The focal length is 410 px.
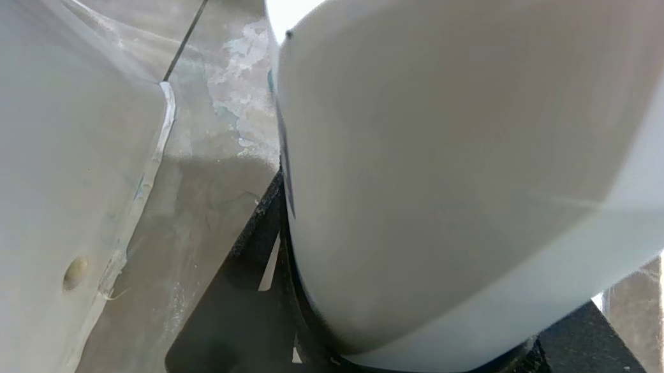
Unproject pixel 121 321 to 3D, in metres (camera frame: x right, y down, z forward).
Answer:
(-0.123, 0.080, 0.244)

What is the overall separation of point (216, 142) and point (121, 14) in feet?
0.399

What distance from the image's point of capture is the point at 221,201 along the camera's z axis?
27.3cm

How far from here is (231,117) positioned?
292 mm

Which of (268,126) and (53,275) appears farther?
(268,126)

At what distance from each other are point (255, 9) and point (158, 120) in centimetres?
11.6

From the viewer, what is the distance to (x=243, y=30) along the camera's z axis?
12.39 inches

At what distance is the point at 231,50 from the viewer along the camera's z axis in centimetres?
30.8

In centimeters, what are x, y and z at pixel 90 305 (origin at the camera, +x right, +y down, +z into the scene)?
(-13.7, 6.8, 23.8)

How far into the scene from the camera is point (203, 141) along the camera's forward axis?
28.4cm

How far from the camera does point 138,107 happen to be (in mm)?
267

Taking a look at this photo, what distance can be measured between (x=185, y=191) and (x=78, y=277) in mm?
77

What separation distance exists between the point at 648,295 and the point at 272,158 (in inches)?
9.92

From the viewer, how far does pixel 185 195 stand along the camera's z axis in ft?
0.889

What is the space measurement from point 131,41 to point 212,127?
89 mm

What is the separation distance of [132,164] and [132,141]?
0.57 inches

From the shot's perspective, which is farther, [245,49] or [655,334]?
[245,49]

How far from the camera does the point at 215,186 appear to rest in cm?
27.6

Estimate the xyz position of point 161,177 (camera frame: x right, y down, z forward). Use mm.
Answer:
(-110, -6, 272)

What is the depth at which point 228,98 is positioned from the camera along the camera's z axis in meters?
0.296
